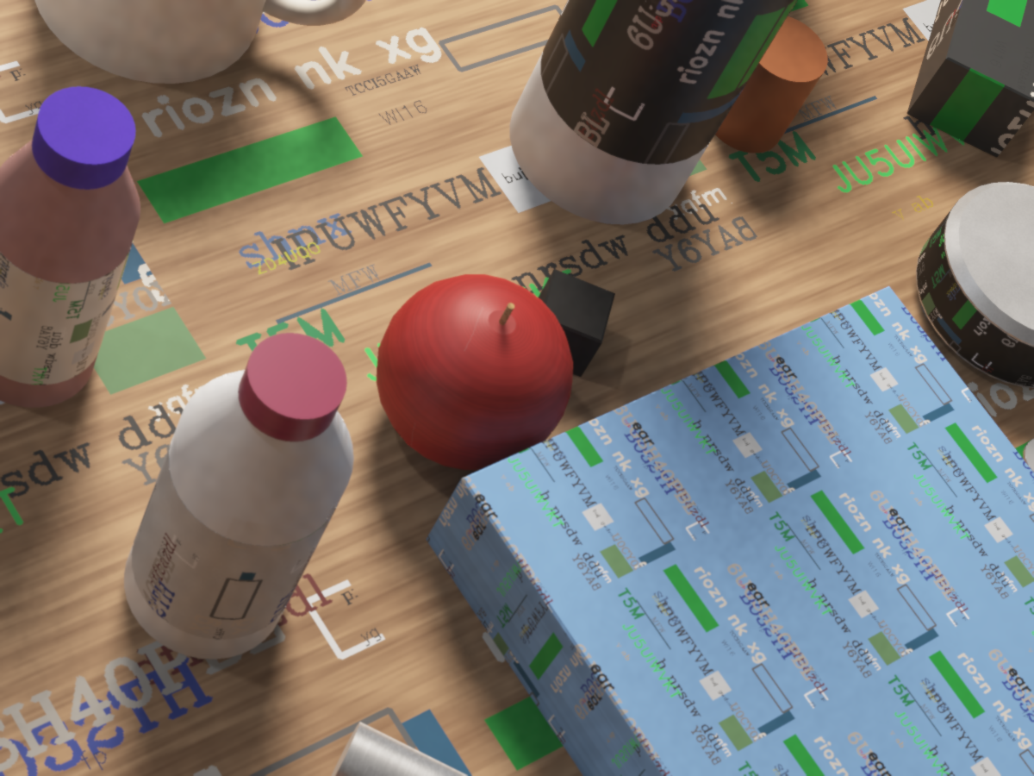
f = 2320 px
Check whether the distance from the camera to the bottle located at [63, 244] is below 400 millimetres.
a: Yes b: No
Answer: b
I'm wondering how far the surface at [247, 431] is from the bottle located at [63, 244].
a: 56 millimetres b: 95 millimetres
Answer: b
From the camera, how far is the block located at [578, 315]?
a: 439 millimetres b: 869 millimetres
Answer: b
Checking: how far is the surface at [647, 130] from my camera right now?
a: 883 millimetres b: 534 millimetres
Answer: a
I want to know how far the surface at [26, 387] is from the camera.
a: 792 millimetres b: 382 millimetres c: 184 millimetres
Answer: a
